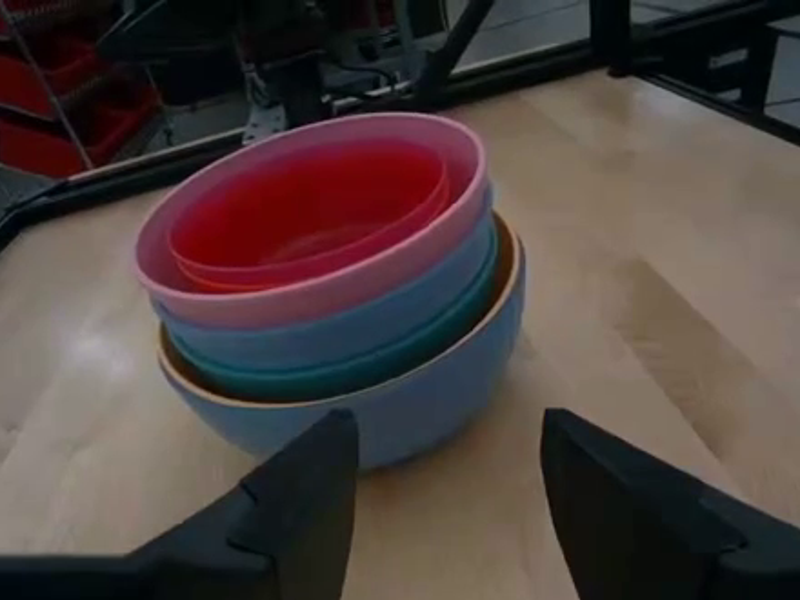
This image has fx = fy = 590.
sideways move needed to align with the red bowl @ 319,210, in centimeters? Left: 5.5 cm
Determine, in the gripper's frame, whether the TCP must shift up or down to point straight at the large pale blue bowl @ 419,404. Down
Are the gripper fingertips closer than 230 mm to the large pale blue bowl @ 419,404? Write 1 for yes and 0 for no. 1
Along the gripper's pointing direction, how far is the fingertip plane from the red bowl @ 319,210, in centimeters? 21.3 cm
